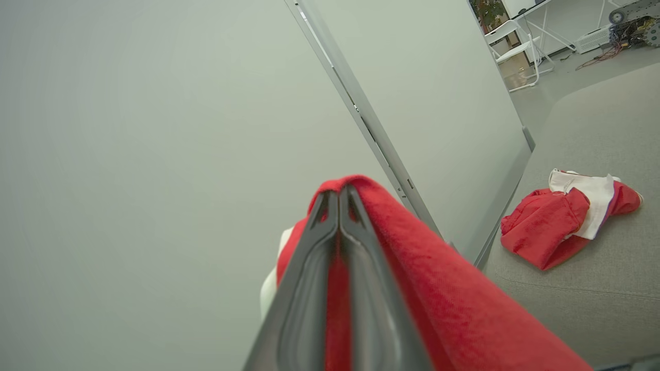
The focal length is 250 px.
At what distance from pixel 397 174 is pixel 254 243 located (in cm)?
48.3

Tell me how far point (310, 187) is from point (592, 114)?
0.97m

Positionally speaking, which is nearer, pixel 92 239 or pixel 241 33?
pixel 92 239

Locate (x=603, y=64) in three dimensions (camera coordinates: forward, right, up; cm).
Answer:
(230.3, 270.3, 112.7)

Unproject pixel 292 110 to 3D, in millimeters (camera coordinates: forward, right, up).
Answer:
(599, -90, 163)

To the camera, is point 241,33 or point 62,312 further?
point 241,33

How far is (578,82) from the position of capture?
2.32 meters

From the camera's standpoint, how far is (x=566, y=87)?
2.40m

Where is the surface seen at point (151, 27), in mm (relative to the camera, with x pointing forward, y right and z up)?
(451, -333, 282)

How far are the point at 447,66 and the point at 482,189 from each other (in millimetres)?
529

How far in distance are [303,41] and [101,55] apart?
1.395 ft

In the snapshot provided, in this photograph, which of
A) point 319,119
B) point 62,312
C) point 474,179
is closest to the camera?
point 62,312

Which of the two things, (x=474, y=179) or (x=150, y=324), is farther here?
(x=474, y=179)

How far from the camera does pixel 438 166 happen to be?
89.2 cm

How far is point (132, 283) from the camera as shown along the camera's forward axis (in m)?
0.39

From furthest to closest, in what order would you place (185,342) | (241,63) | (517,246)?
(241,63) > (517,246) > (185,342)

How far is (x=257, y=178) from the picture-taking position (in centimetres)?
53.1

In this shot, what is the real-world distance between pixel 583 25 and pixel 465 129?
11.512 ft

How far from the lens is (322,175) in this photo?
626 millimetres

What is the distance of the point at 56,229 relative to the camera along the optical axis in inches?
13.64

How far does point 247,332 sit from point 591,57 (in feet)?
13.29

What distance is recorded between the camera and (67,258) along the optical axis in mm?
349

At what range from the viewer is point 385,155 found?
0.78 meters
